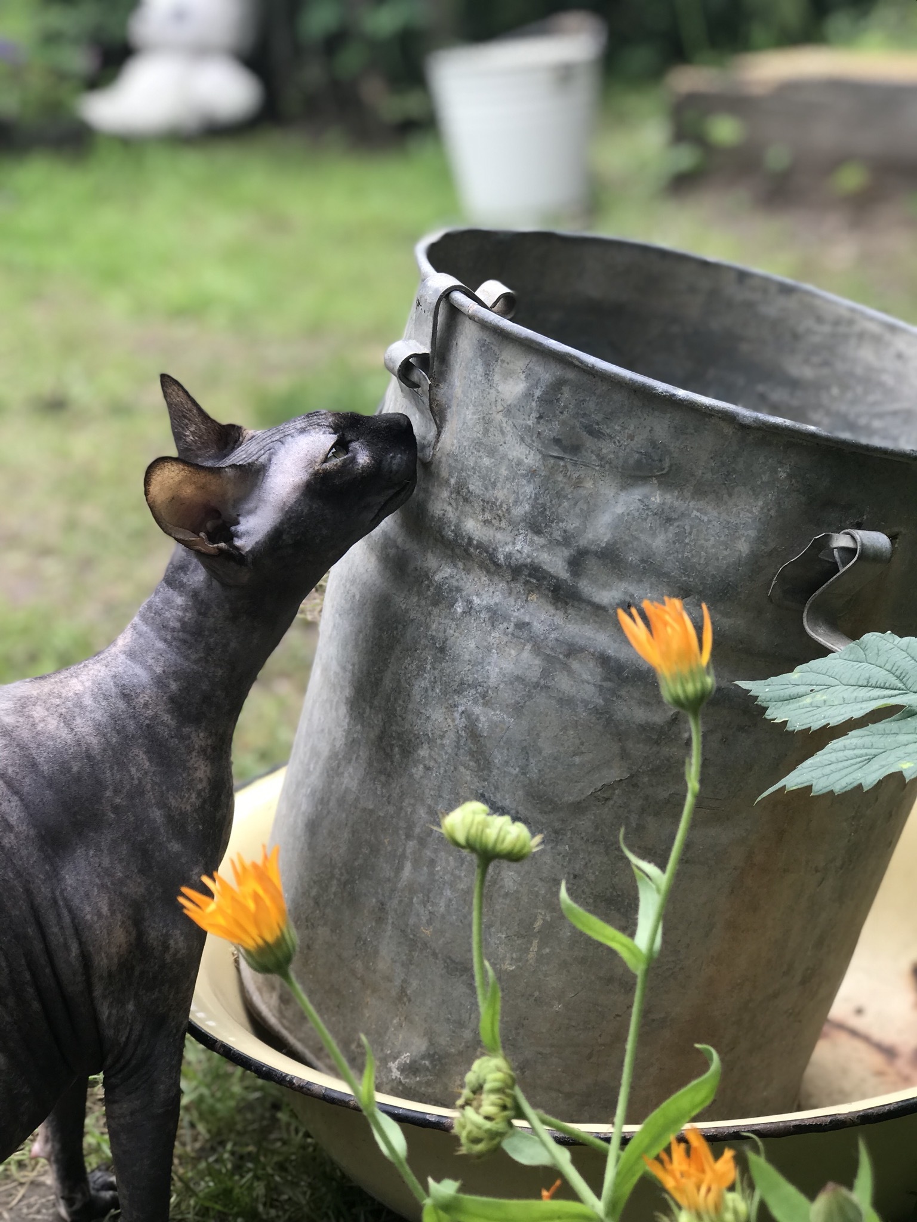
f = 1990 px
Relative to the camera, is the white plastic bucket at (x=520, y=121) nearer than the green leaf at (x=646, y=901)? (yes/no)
no
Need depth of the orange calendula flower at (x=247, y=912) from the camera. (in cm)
approximately 65.6 cm
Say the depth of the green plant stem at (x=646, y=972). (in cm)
approximately 67.8 cm
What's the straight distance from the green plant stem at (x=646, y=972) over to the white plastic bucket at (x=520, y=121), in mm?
approximately 2479 mm
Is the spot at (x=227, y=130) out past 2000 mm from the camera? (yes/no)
yes
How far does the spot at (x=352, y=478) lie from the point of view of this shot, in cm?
approximately 84.6 cm
